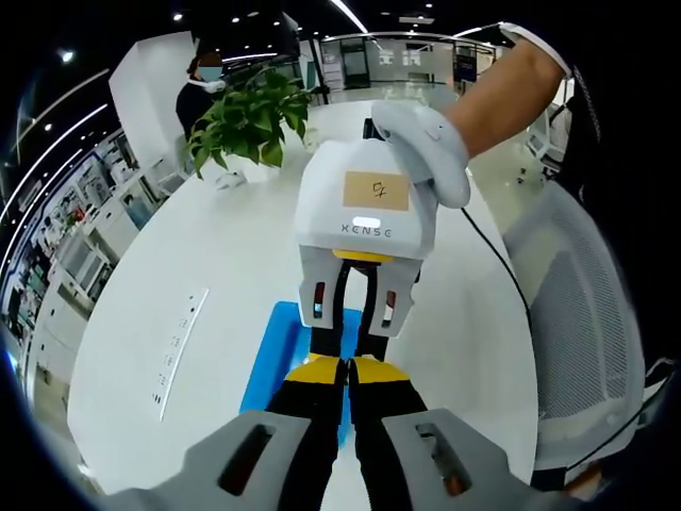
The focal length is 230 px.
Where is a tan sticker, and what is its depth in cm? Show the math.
Pixel: (367, 188)
Opposite edges: (345, 188), (408, 193)
Size in pixels = √((408 - 345)² + (193 - 188)²) = 63 px
Physical size ≈ 2.5 cm
Depth = focal length × physical size / size in pixels = 230 × 2.5 / 63 = 9.1 cm
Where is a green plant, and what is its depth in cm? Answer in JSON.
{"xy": [242, 122], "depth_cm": 42.8}
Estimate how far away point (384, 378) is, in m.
0.082
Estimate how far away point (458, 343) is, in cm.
26.5
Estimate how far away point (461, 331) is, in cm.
27.5
